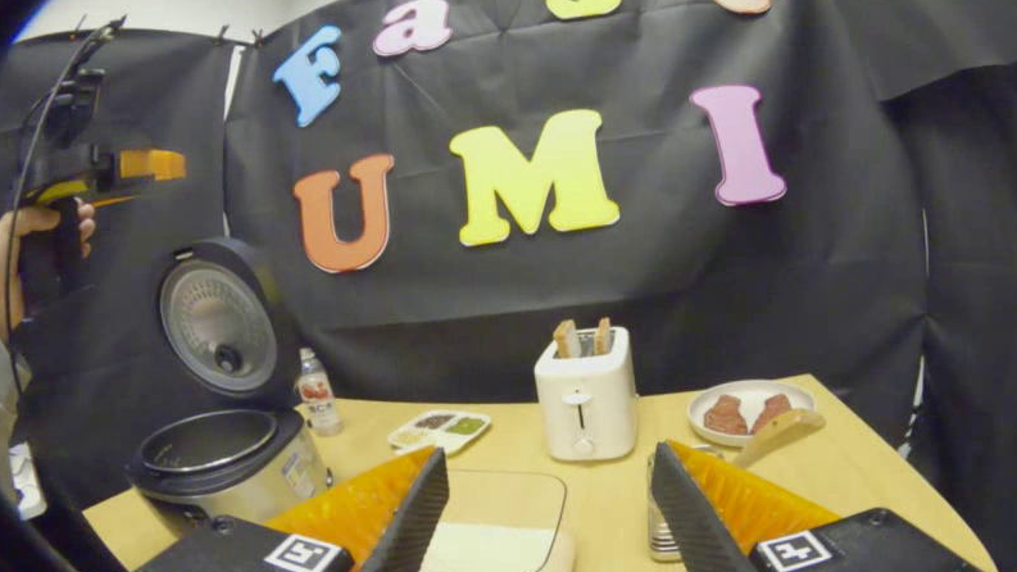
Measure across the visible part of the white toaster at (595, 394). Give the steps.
Real size ~ 12.6 cm
Opposite edges: (539, 402), (635, 390)
Apparent size = sqrt((635 - 539)**2 + (402 - 390)**2) = 97 px
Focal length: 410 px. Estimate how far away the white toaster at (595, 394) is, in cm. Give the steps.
Distance = focal length * real size / apparent size = 410 * 12.6 / 97 = 53.3 cm
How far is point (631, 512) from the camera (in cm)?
38.7
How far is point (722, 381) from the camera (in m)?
0.85
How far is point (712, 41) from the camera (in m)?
0.75
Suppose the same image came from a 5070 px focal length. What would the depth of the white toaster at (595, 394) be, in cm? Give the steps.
Distance = focal length * real size / apparent size = 5070 * 12.6 / 97 = 658.6 cm
